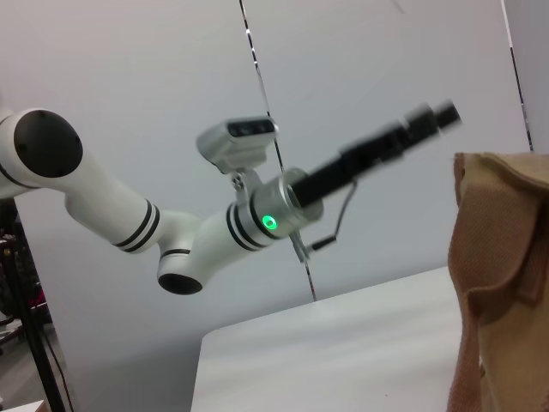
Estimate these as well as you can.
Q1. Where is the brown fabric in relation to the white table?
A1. At the right side of the table

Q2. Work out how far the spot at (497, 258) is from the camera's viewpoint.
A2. 31.9 cm

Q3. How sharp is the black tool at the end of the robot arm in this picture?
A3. Blurry, as if moving

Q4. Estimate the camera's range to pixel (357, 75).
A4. 83.3 cm

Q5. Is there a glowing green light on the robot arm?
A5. Yes, a green light is glowing on the arm.

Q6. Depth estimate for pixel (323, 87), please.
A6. 83.0 cm

